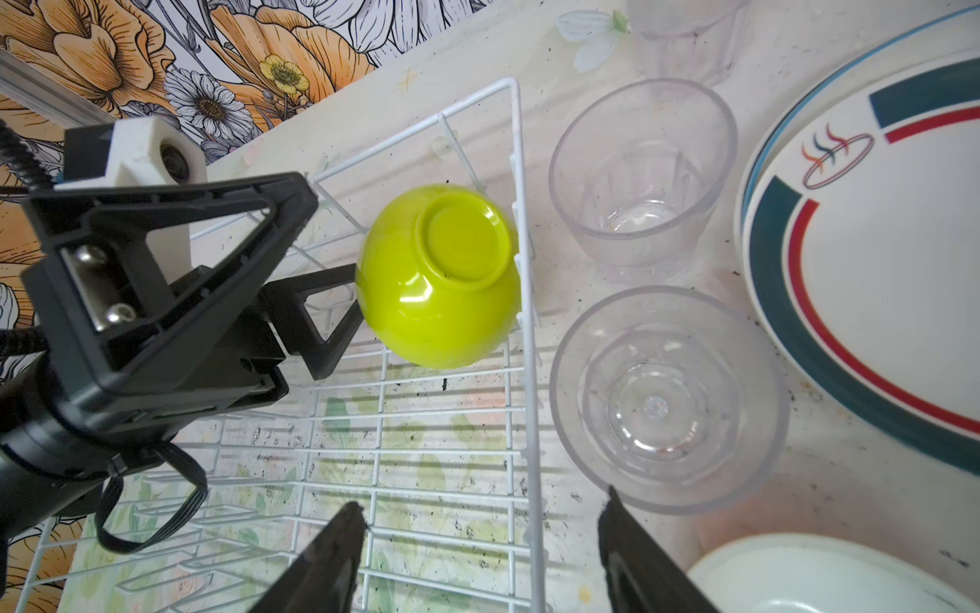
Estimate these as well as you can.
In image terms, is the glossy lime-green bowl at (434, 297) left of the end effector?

Yes

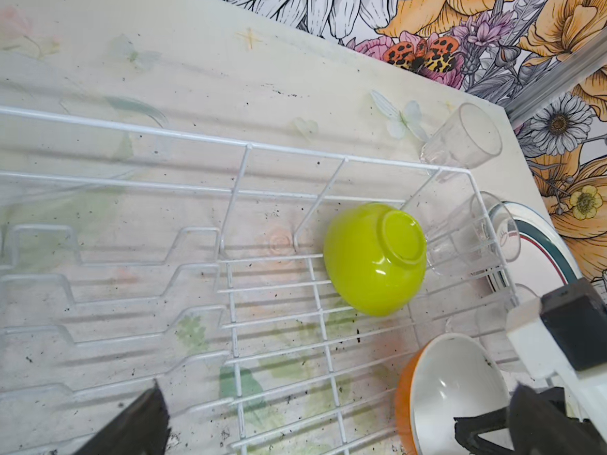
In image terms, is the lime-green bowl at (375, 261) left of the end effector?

No

